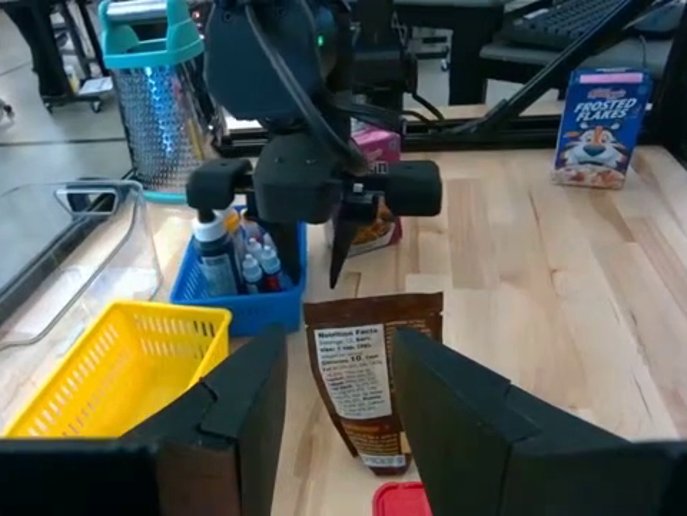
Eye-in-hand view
State whether the upright brown pouch at (365, 374) appears left or right of the gripper.
1) left
2) right
-> 2
In the hand cam, gripper up or down to aim squarely at the upright brown pouch at (365, 374)?
1) down
2) up
-> 1
What is the remaining forward travel for the fingers to reach the upright brown pouch at (365, 374)?
1) 0.995 m
2) 0.270 m
3) 0.518 m
4) 0.141 m
-> 4
